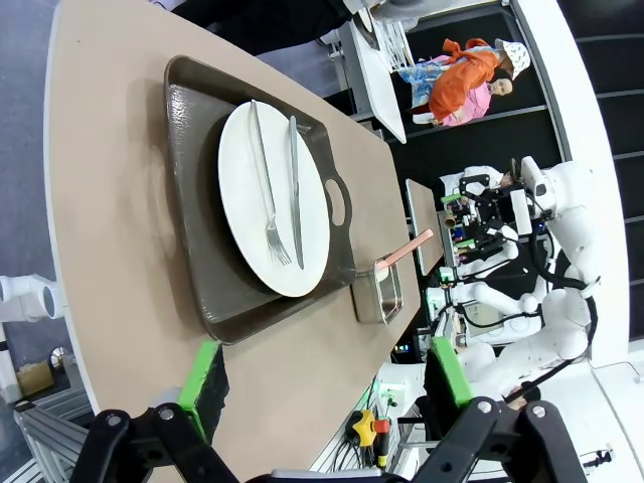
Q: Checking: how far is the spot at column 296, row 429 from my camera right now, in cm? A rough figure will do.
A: 44
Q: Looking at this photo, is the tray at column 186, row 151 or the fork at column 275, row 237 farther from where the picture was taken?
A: fork
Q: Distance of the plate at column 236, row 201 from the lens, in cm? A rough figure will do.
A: 38
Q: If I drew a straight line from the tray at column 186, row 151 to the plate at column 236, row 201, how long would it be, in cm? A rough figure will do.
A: 8
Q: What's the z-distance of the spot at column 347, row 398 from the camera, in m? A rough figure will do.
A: 0.59
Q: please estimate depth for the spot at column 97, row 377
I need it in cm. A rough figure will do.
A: 22
